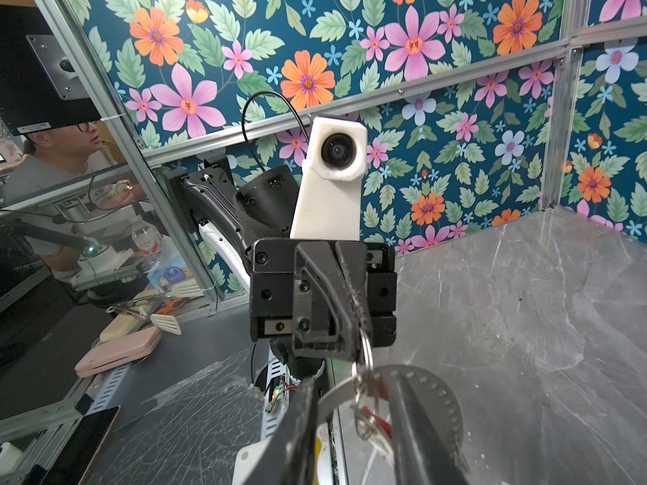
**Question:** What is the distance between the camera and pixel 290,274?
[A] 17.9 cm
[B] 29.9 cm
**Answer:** A

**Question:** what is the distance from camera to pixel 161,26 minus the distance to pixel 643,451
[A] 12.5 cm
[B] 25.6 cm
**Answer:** B

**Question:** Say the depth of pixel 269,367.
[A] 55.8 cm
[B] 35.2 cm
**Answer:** A

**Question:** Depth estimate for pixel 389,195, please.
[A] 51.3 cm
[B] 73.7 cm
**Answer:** B

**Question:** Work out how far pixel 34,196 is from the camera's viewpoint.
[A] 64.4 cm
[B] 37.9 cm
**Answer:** A

